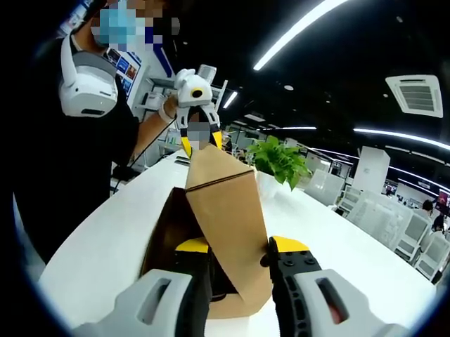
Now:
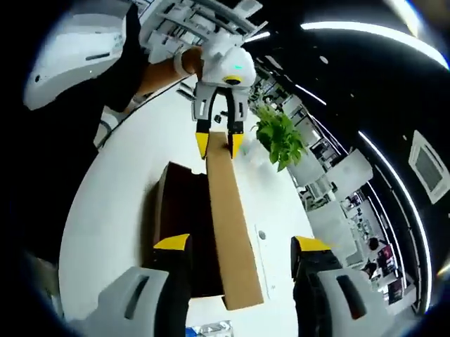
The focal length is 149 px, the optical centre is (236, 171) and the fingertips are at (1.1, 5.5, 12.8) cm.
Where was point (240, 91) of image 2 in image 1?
[207, 106]
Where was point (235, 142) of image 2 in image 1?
[217, 138]
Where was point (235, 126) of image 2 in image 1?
[212, 127]
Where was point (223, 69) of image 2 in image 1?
[188, 86]
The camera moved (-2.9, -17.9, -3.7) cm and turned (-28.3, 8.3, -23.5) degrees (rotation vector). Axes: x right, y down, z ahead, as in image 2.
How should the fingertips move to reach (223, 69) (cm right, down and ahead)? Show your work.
Same point in image 1: (188, 86)
Lens distortion: too large to triangulate
Depth by eye ≈ 15.7 cm
Right of the camera ≈ -1.6 cm
Down from the camera ≈ -13.1 cm
From the fingertips = (right, down, depth) − fingertips = (-1.6, -13.1, 15.7) − (1.1, 5.5, 12.8) = (-2.7, -18.6, 2.9) cm
If I closed now, would that point be between the fingertips? no
